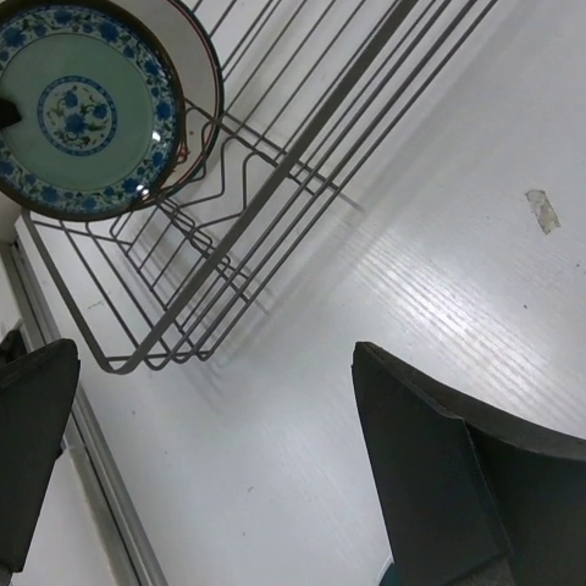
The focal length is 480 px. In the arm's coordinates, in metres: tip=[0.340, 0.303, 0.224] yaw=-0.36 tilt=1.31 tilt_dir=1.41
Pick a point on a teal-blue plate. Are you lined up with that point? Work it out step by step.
Teal-blue plate: pixel (89, 78)
Going straight down, the gripper lands at: (418, 416)
Gap right in the image ≈ -0.135 m
Gap up in the image ≈ 0.215 m
Image right, in the arm's axes = (cos(yaw), sin(yaw)) = (cos(-0.36), sin(-0.36)) = (0.936, -0.352)
Image up, in the arm's axes = (-sin(yaw), cos(yaw)) = (0.352, 0.936)
Move = gap right · image right + gap up · image up = -0.135 · (0.936, -0.352) + 0.215 · (0.352, 0.936) = (-0.051, 0.249) m
New position = tip + move = (0.340, 0.303) + (-0.051, 0.249) = (0.289, 0.552) m
Distance to move = √((-0.051)² + 0.249²) = 0.254 m
Lined up (within 0.02 m)? 0.254 ≥ 0.02, so no
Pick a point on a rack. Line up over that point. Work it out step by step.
Rack: pixel (325, 78)
Going straight down, the gripper lands at: (418, 416)
Gap right in the image ≈ -0.036 m
Gap up in the image ≈ 0.289 m
Image right, in the arm's axes = (cos(yaw), sin(yaw)) = (cos(-0.36), sin(-0.36)) = (0.936, -0.352)
Image up, in the arm's axes = (-sin(yaw), cos(yaw)) = (0.352, 0.936)
Move = gap right · image right + gap up · image up = -0.036 · (0.936, -0.352) + 0.289 · (0.352, 0.936) = (0.068, 0.283) m
New position = tip + move = (0.340, 0.303) + (0.068, 0.283) = (0.408, 0.586) m
Distance to move = √(0.068² + 0.283²) = 0.291 m
Lined up before the move (within 0.02 m)? 0.291 ≥ 0.02, so no
